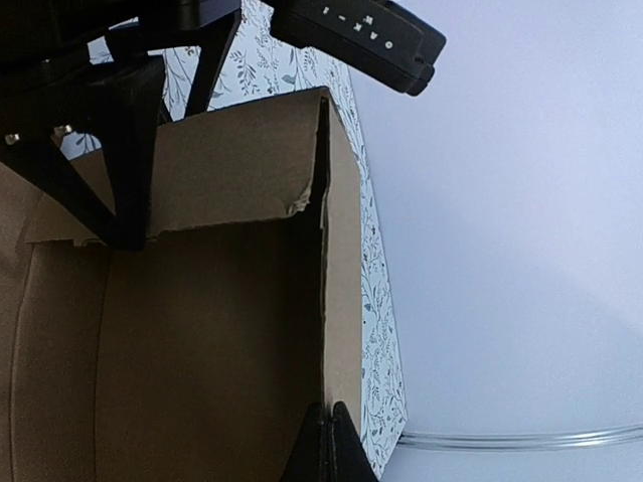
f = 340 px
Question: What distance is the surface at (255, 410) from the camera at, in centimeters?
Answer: 16.2 cm

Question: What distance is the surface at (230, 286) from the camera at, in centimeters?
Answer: 18.5 cm

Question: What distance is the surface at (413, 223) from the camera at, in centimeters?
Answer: 67.8 cm

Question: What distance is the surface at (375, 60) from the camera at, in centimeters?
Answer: 9.0 cm

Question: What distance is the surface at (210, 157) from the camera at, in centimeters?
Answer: 12.0 cm

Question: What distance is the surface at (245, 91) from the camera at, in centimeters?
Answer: 37.2 cm

